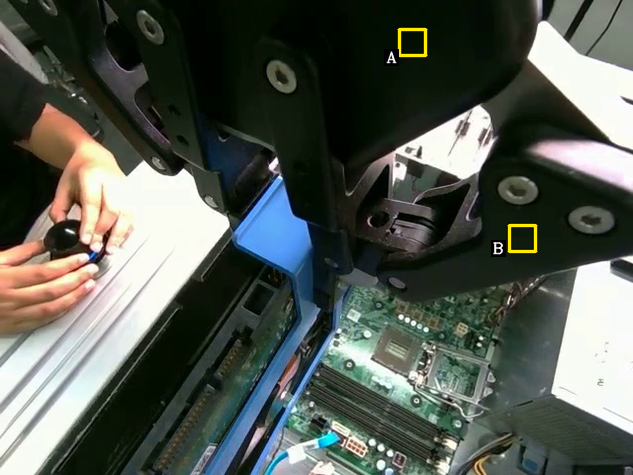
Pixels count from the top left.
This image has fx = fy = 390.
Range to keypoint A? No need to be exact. 2 inches.
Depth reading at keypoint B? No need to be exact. 3 inches.
